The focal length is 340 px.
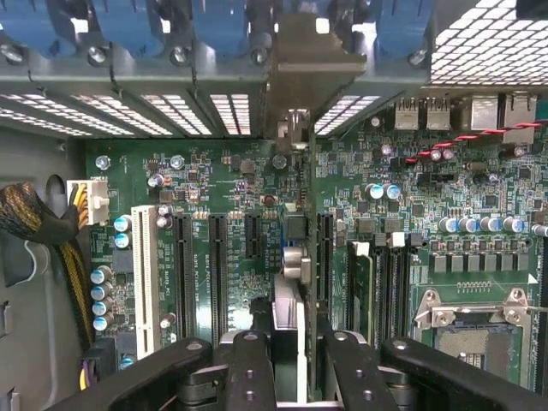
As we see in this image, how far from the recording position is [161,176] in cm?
19.2

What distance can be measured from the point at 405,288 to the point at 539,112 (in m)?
0.13

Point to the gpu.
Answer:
[295, 282]

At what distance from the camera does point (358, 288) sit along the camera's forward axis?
0.610 ft

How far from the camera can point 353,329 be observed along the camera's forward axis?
20.0cm

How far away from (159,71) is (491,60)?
123 millimetres

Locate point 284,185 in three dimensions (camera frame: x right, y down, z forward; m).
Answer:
(0.007, -0.014, 0.197)

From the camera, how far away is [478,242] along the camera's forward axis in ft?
0.67

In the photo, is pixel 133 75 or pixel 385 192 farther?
pixel 385 192

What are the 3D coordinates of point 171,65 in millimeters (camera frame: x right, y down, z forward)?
(-26, -37, 85)

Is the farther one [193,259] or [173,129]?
[193,259]

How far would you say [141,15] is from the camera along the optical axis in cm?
7.1

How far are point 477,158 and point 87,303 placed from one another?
0.24m

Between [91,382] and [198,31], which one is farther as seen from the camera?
[91,382]

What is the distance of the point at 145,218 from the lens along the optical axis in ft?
0.59

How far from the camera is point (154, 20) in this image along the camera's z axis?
0.07 m

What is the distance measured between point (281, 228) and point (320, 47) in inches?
5.03

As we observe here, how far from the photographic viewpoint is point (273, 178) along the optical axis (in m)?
0.20

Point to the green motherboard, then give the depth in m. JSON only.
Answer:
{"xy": [240, 179], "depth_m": 0.195}
